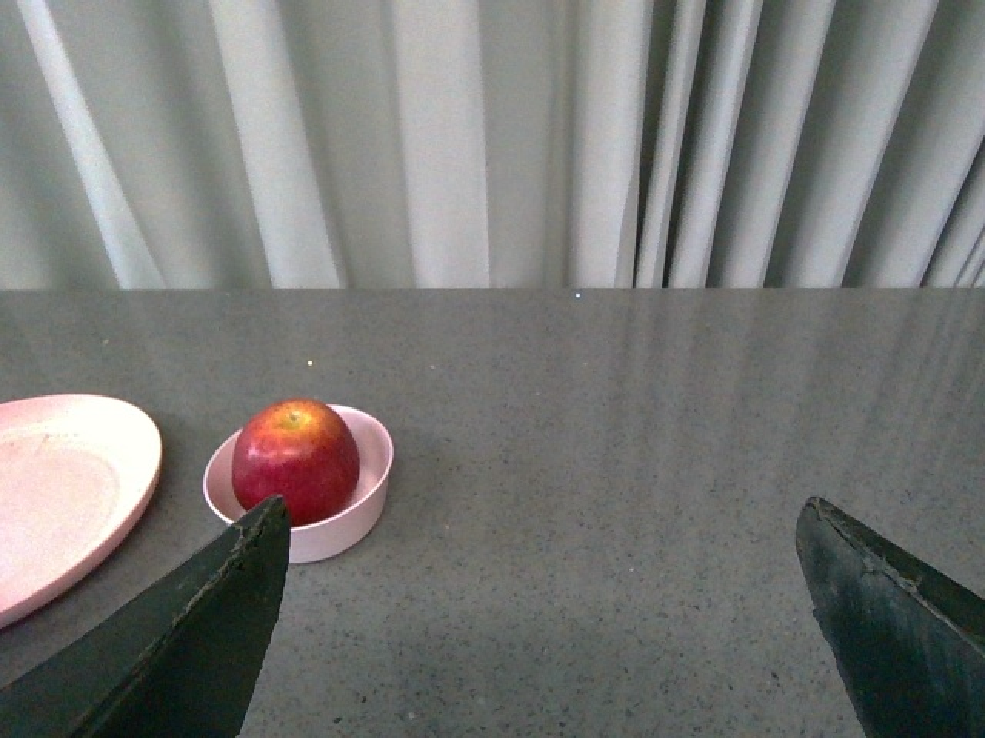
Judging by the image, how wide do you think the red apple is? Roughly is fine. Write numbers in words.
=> eight centimetres
